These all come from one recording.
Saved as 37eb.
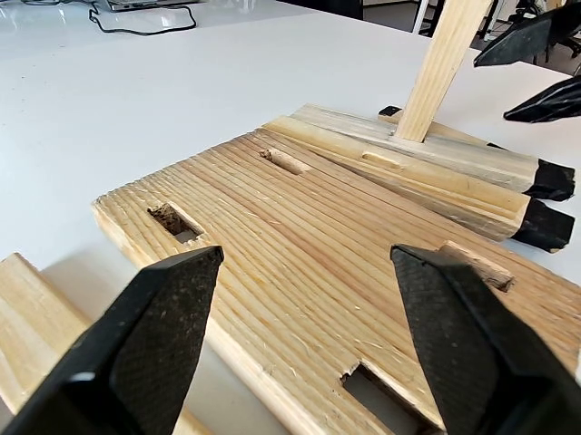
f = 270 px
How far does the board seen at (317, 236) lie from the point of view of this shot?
roughly 15.2 centimeters
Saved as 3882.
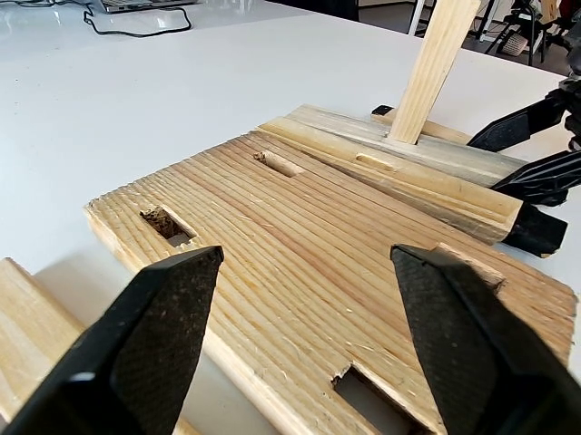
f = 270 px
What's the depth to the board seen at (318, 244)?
roughly 14.9 centimeters
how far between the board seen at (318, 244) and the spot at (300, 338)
roughly 5.3 centimeters
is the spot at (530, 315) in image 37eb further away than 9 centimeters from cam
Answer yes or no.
yes
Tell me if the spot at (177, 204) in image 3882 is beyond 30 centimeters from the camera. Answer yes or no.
no
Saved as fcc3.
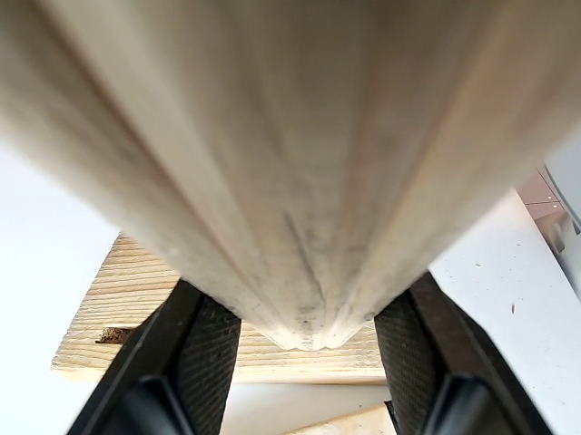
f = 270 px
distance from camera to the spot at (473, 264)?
roughly 19.4 centimeters
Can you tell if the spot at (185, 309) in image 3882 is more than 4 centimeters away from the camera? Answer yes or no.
yes
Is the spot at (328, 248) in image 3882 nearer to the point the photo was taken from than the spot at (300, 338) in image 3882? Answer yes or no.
no
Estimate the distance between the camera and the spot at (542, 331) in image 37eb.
roughly 12.1 centimeters
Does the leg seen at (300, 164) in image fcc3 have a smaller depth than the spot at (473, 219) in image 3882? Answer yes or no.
yes
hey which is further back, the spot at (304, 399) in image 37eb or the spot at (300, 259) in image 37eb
the spot at (300, 259) in image 37eb
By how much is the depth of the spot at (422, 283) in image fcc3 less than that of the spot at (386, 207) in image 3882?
10.6 centimeters
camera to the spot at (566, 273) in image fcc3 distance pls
roughly 18.3 centimeters
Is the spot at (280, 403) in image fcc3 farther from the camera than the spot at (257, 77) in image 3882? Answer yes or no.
no
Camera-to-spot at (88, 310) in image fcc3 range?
roughly 18.8 centimeters
